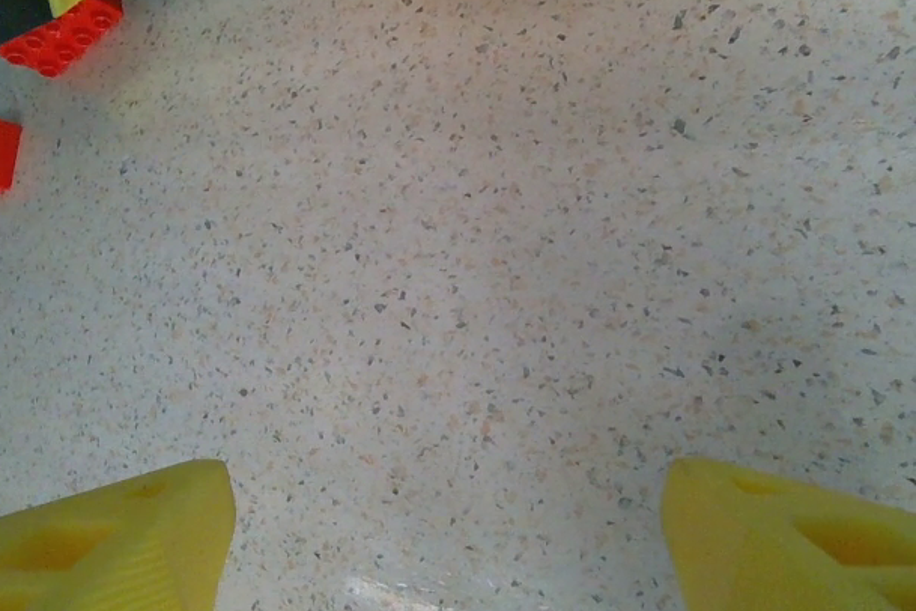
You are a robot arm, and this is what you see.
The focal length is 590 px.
Tell the distance of the fingers tips to the red studded plastic brick at (48, 48). I need it in inches. No need to be exact.
around 13 in
